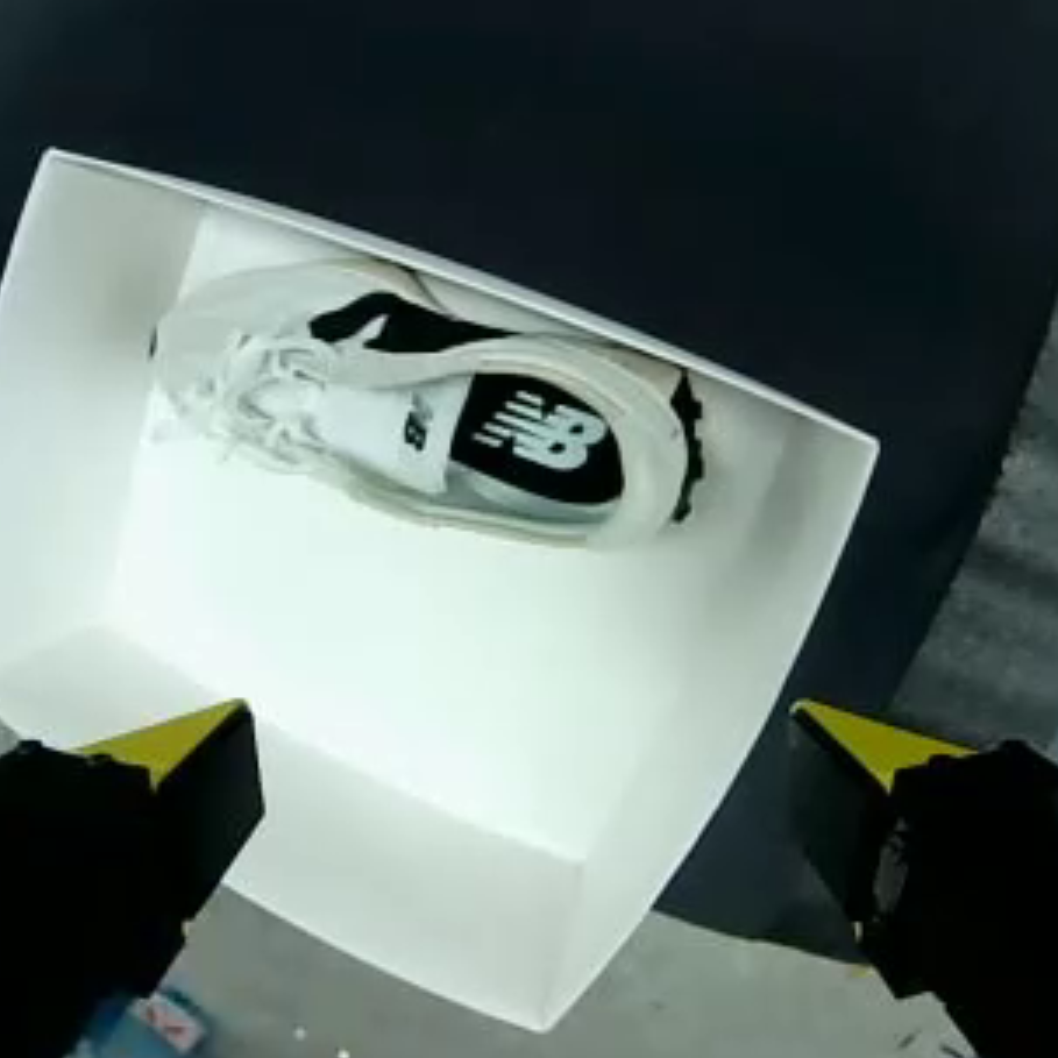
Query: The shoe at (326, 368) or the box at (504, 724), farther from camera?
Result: The box.
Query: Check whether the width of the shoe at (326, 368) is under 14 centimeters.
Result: Yes.
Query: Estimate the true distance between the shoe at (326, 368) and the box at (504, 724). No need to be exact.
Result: 23 centimeters.
